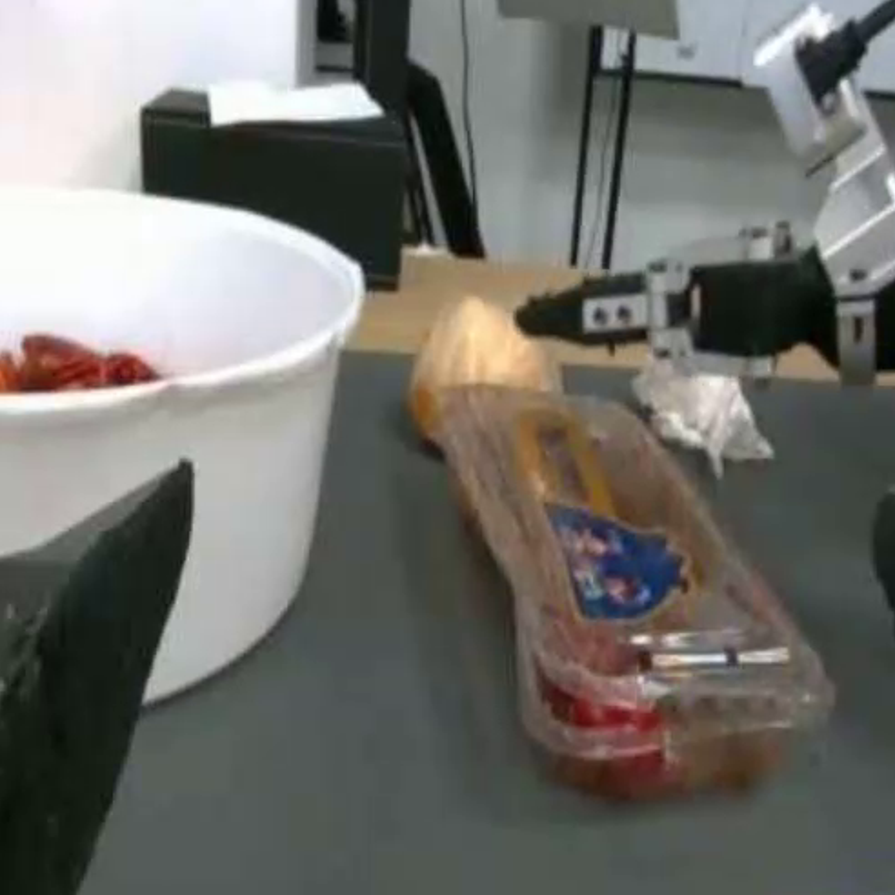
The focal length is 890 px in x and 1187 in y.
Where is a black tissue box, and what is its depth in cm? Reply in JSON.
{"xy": [331, 177], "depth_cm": 67.8}
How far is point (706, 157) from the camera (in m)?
3.387
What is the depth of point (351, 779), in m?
0.277
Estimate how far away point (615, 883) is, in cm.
25.6
